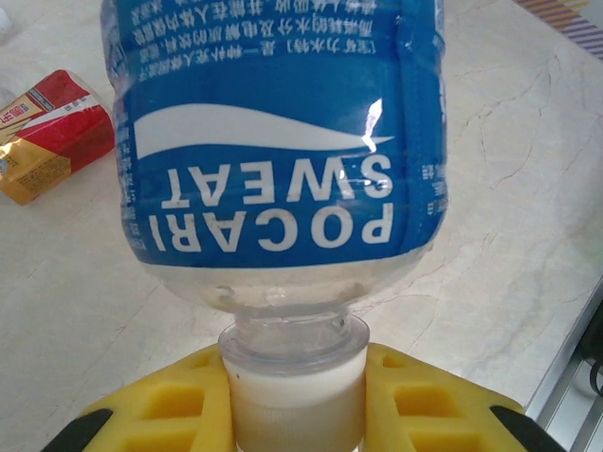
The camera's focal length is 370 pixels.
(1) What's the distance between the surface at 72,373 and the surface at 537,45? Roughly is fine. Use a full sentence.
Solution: The distance of the surface at 72,373 from the surface at 537,45 is about 57 cm.
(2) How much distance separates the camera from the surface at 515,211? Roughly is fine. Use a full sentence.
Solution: The distance between the camera and the surface at 515,211 comes out to 35 cm.
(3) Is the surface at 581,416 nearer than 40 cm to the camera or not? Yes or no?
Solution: yes
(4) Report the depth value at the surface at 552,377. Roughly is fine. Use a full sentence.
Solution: The camera sees the surface at 552,377 at a depth of 29 cm.
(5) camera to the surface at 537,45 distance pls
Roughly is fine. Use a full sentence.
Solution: The surface at 537,45 appears at a camera distance of 45 cm.
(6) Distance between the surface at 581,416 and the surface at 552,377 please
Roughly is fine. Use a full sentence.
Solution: The distance of the surface at 581,416 from the surface at 552,377 is about 3 cm.
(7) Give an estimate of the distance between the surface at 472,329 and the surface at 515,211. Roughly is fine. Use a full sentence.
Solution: The actual distance between the surface at 472,329 and the surface at 515,211 is close to 12 cm.
